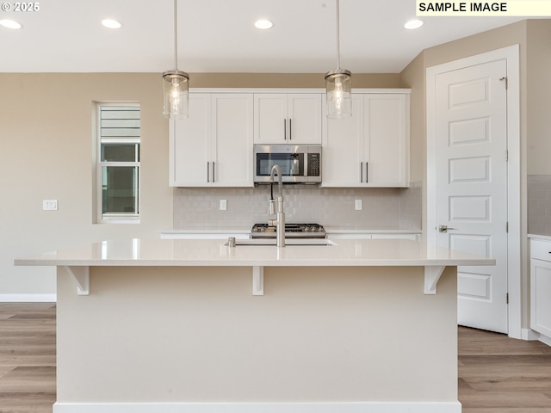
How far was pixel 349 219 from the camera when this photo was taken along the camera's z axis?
4.09 meters

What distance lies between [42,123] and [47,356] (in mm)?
2639

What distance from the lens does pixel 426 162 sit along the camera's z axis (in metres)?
3.44

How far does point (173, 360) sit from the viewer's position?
6.00ft

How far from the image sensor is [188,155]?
3.72 m

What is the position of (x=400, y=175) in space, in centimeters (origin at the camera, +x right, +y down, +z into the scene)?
(130, -33, 378)

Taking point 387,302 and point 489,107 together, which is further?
point 489,107

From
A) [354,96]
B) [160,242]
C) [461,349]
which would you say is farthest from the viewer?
[354,96]

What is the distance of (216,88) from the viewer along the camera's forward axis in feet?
12.5

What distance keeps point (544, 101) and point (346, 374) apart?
264 cm

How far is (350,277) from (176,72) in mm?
1359

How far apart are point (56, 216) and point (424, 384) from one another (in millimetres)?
3964

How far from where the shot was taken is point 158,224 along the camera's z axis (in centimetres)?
405

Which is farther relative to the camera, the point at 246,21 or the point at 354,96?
the point at 354,96

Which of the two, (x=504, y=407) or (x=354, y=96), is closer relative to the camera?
(x=504, y=407)

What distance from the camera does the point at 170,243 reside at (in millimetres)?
2027

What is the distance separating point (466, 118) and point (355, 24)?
126 centimetres

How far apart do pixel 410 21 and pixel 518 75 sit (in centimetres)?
95

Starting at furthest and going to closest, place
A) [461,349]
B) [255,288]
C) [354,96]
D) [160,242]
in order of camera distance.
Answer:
[354,96] → [461,349] → [160,242] → [255,288]

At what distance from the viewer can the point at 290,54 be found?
3.57 m

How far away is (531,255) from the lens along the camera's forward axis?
2.82 meters

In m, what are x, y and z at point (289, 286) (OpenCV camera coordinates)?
(0.07, 0.40, 1.83)

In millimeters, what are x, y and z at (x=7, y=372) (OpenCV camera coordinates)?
(-1717, 1067, 2326)
